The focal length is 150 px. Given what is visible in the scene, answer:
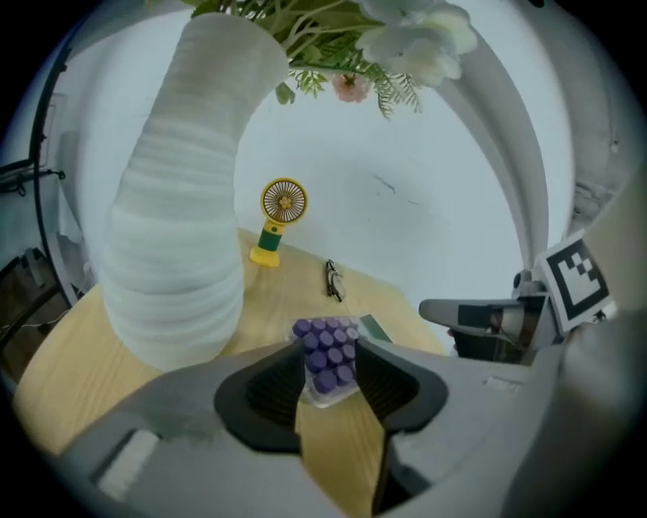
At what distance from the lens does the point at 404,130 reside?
10.93 inches

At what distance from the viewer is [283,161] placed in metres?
0.280

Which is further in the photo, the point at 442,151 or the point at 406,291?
the point at 406,291

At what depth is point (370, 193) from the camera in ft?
1.121

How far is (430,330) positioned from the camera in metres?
0.332

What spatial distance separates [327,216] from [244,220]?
7.58 inches

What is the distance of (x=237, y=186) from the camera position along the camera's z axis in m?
0.285

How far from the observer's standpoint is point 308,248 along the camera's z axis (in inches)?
14.88

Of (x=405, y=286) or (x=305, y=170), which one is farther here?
(x=405, y=286)

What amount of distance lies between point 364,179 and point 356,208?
7.2 cm

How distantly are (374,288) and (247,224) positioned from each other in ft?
1.147

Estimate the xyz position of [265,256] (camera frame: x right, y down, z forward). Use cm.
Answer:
(-10.5, -0.7, 25.2)

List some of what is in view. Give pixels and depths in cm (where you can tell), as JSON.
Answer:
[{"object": "small yellow fan", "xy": [278, 218], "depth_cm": 23.3}, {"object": "purple keys", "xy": [332, 354]}]

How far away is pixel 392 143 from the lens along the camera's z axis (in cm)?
29.2

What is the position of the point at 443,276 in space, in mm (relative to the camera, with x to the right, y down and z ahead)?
(458, 63, 512)

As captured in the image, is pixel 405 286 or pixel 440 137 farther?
pixel 405 286

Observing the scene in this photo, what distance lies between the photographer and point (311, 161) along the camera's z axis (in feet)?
0.953

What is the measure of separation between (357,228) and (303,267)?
0.171m
